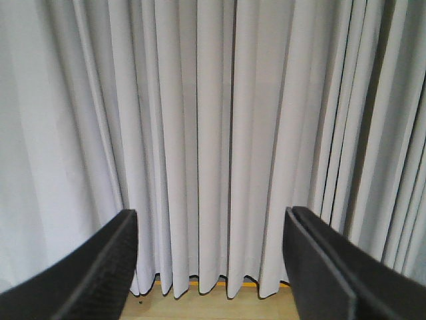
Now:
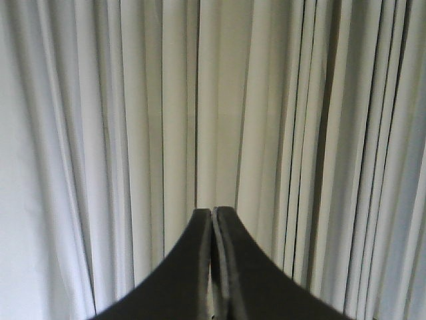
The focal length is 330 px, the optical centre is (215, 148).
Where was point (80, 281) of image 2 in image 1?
hidden
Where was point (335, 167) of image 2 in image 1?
[379, 141]
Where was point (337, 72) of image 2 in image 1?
[392, 37]
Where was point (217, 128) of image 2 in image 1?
[254, 97]
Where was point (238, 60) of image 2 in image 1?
[280, 23]
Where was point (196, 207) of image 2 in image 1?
[229, 177]
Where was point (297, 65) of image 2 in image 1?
[347, 28]
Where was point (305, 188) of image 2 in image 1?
[344, 162]
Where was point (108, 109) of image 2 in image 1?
[142, 76]
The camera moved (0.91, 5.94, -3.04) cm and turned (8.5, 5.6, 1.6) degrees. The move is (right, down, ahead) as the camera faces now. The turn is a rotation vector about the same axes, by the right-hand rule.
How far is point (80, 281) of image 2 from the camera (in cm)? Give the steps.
In image 1: hidden, so can't triangulate
Depth ≈ 114.7 cm
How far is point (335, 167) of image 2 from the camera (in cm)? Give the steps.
In image 1: (379, 141)
Lens distortion: small
Without the rotation = (379, 141) rotated by (-8.5, -5.6, -1.6) degrees = (342, 185)
Shift in y = 185 - 167 = 18 px
Pixels from centre = 185 - 148 = 37 px
Depth = (focal length * move down - pixels from centre * move ahead) / shift = (330 * 5.94 - 37 * (-3.04)) / 18 = (1960.2 - (-112.48)) / 18 = 2072.68 / 18 = 115.1 cm
